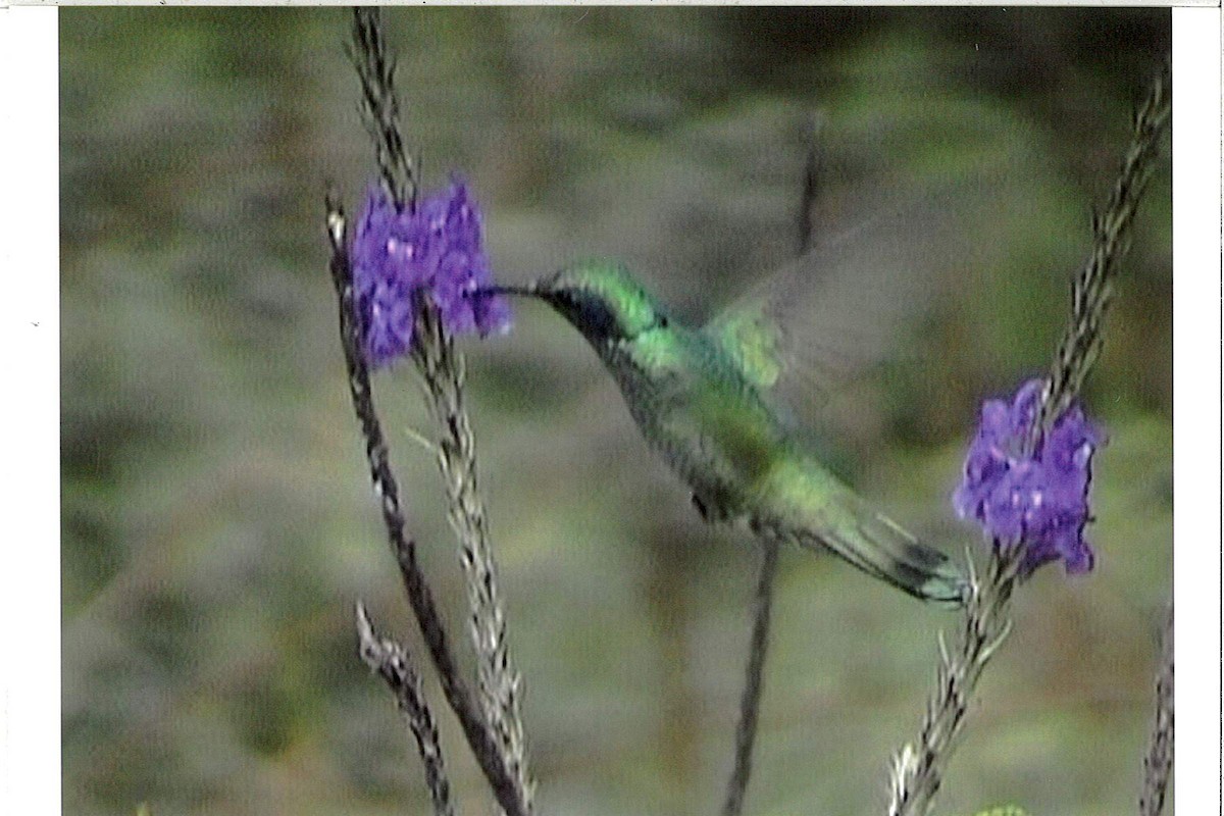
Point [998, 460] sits 43.0 cm from the camera.
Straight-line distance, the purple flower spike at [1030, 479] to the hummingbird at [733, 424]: 4.9 cm.
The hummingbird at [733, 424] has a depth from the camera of 42.7 cm.
